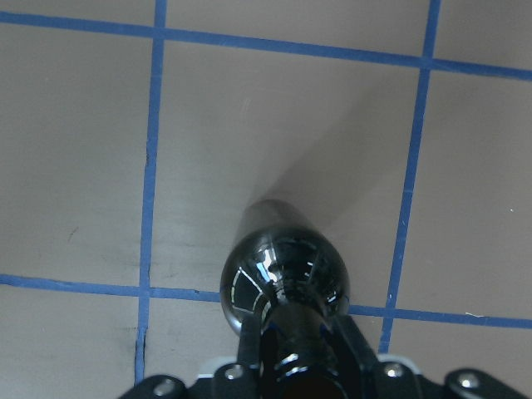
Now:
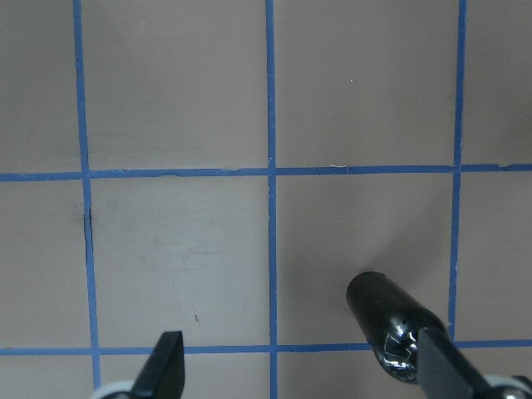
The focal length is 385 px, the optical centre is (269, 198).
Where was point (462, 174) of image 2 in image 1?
out of view
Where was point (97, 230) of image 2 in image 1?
[151, 362]
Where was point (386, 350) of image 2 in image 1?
out of view
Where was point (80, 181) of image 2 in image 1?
[136, 299]
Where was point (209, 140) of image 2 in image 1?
hidden
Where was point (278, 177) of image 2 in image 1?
[395, 321]
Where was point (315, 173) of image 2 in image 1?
[444, 320]
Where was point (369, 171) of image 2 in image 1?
[513, 325]
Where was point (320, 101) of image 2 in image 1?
[467, 232]
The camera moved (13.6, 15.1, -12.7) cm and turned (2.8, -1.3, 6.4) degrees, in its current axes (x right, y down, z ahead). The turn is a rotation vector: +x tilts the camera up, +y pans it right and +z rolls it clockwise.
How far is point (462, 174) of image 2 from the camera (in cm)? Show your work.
Same point in image 1: out of view, so can't triangulate
Depth ≈ 49.8 cm
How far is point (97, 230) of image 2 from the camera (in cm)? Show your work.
Same point in image 1: (151, 362)
Lens distortion: small
With the camera's turn undone = (151, 362) rotated by (-2.8, 1.3, -6.4) degrees = (178, 396)
Disparity in y = 396 - 230 = 166 px
Pixels from centre = 396 - 198 = 198 px
Depth = (focal length * move down - pixels from centre * move ahead) / disparity = (385 * 15.1 - 198 * (-12.7)) / 166 = (5813.5 - (-2514.6)) / 166 = 8328.1 / 166 = 50.2 cm
